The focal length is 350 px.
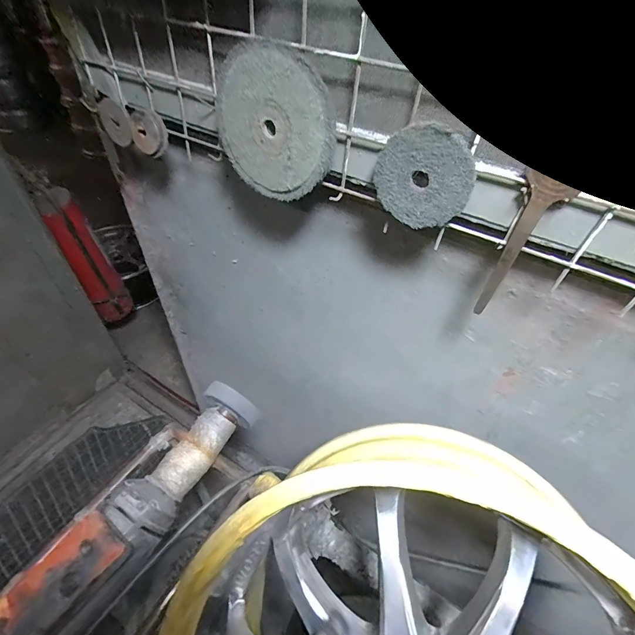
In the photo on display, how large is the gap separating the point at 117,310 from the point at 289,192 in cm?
123.0

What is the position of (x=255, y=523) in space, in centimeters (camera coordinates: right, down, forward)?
(-5.7, 18.8, 31.9)

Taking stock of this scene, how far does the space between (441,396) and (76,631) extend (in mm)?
539

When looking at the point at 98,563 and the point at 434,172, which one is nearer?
the point at 434,172

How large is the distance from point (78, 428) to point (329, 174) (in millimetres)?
1388

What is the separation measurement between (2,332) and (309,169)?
1191 millimetres

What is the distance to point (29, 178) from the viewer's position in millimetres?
1017

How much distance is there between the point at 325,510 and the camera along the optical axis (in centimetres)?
52.2

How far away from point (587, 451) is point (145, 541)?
58.5 cm

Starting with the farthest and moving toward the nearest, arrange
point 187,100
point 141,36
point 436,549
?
point 436,549 > point 187,100 > point 141,36

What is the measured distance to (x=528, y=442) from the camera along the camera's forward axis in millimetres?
499

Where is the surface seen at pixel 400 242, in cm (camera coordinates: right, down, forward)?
(10.1, -9.2, 42.4)

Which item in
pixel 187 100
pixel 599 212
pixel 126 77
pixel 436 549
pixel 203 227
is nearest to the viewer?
pixel 599 212

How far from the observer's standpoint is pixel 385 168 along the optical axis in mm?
309

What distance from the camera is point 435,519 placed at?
27.57 inches

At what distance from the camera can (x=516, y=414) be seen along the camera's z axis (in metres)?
0.485

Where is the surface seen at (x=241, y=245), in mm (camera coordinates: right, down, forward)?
(-121, -115, 556)

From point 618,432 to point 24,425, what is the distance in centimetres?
156.1

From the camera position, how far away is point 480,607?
0.290 metres

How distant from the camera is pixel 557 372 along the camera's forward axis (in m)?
0.419

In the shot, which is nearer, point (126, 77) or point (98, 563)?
point (98, 563)

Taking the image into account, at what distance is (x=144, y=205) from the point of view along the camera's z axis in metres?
0.619

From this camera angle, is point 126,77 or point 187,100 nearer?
point 187,100
